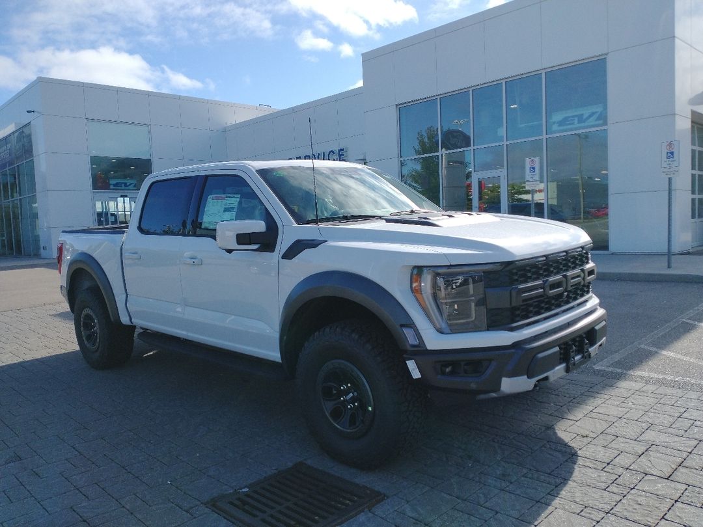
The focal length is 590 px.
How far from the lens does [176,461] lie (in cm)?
380

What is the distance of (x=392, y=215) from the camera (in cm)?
440

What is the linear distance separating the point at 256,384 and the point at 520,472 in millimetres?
2744

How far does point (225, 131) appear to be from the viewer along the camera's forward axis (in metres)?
30.9

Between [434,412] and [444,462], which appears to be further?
[434,412]

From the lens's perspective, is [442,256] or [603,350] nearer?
[442,256]

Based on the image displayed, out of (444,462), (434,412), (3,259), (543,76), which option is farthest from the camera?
(3,259)

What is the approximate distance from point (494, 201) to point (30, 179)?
22304 millimetres

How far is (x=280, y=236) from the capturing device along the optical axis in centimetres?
400

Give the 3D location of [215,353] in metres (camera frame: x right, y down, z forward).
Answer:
(-1.05, 0.70, 4.59)

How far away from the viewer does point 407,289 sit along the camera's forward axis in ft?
10.6

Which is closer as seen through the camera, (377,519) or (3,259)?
(377,519)

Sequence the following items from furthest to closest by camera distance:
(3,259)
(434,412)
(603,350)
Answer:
(3,259), (603,350), (434,412)

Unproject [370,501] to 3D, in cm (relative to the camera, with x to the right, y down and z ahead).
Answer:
(10, 126, 314)

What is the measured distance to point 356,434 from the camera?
3461 mm

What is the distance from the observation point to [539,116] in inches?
605

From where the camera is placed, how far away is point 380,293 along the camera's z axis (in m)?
3.32

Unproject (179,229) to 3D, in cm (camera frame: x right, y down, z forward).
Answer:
(-143, -28, 495)

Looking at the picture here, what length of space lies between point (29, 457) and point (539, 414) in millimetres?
3513

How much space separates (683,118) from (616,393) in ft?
38.0

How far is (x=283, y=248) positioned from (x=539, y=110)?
13183mm

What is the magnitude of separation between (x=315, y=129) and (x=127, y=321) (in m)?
20.2

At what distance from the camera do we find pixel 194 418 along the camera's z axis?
4574 mm
